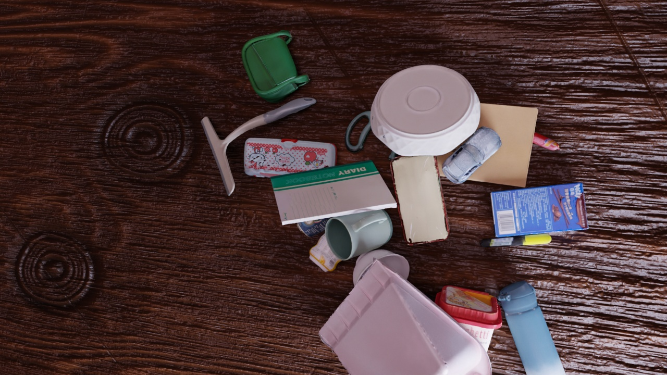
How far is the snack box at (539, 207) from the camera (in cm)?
87.4
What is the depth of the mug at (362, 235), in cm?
88.5
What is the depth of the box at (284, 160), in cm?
99.5
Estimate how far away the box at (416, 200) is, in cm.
89.6
